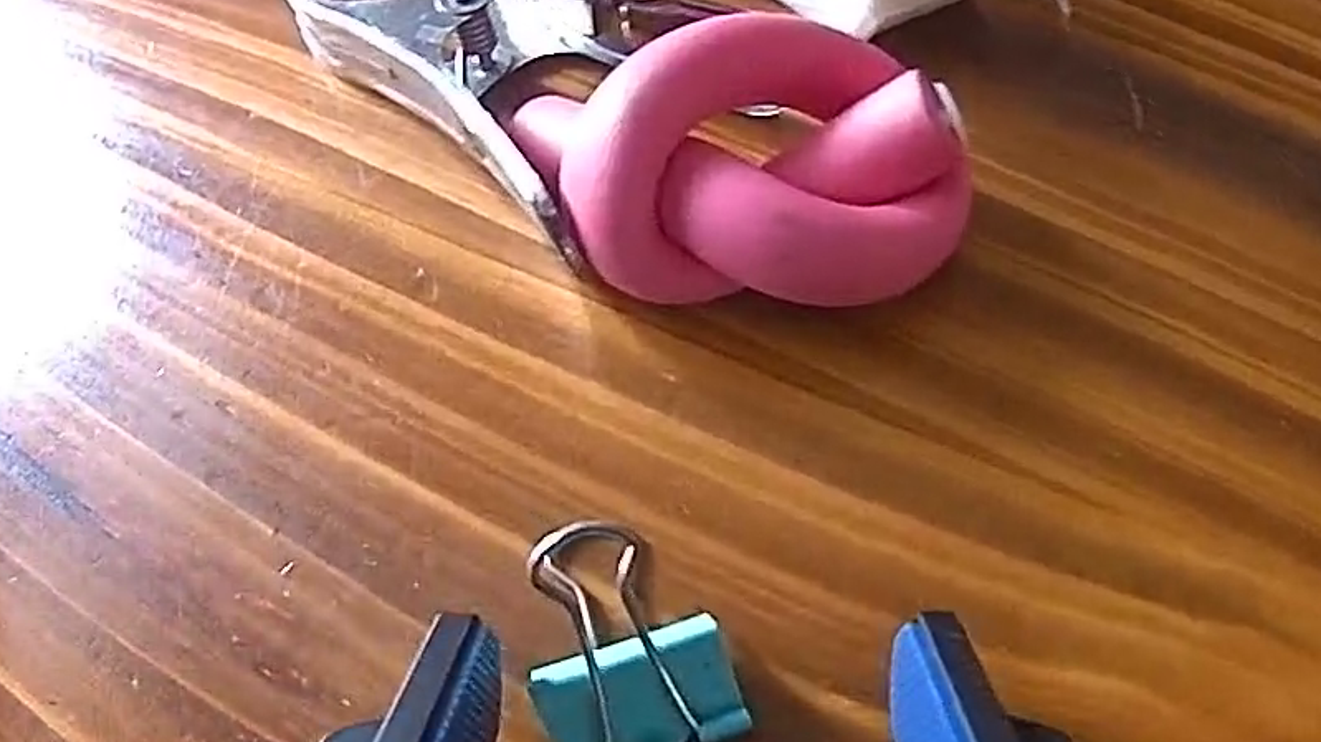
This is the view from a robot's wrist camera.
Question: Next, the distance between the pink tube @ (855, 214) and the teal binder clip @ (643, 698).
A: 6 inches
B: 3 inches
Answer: B: 3 inches

